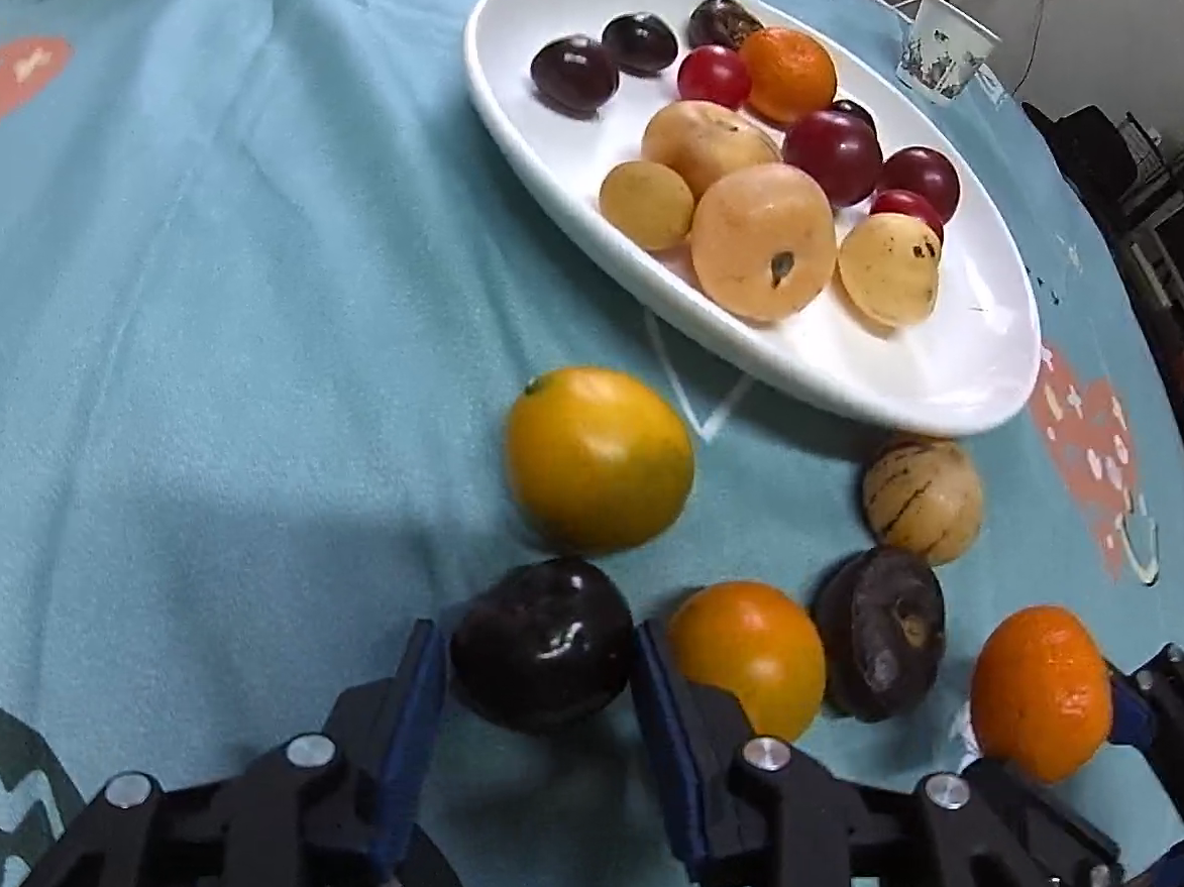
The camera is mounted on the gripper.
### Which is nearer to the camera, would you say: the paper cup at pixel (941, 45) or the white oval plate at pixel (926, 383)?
white oval plate

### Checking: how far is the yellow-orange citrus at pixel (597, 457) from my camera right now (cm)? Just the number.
11.9

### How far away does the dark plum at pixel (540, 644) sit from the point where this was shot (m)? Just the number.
0.107

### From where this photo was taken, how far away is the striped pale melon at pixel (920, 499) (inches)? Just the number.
5.8

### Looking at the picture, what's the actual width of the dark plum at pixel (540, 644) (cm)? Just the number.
3.6

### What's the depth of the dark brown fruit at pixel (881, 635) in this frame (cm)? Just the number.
13.3

